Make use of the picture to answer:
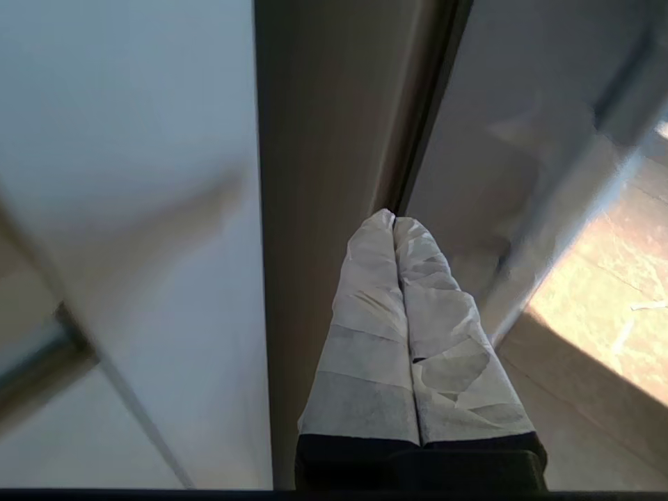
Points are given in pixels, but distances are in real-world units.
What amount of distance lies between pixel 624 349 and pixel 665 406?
19.0 cm

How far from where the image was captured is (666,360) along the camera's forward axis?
1371 millimetres

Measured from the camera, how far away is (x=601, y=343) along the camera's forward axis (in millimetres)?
1399

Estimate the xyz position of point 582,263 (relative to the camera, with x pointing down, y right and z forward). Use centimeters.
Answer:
(4.6, 90.0, 161.7)

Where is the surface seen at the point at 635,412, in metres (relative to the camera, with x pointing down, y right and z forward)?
(0.462, 0.859, 1.255)

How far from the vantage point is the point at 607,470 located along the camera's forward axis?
114.8cm

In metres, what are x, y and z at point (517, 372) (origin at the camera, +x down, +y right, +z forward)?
(0.358, 0.539, 1.315)

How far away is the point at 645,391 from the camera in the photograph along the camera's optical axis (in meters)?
1.300

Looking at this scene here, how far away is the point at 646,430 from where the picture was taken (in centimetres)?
122.1

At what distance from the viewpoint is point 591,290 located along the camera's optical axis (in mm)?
1537

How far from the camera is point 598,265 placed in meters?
1.612

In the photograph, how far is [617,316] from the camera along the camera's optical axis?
146.8 cm

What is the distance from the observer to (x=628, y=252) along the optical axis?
1662 millimetres
